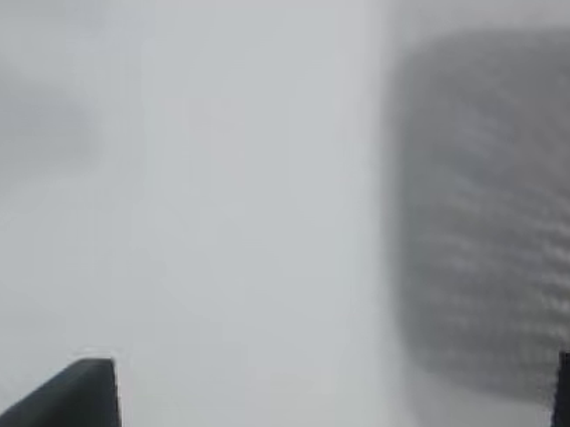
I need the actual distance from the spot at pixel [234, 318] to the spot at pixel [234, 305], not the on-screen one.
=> distance from the spot at pixel [234, 318] to the spot at pixel [234, 305] is roughly 0.5cm
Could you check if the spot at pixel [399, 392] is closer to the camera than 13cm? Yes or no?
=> no
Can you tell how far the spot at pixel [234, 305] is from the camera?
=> The z-distance from the camera to the spot at pixel [234, 305] is 30.3cm.
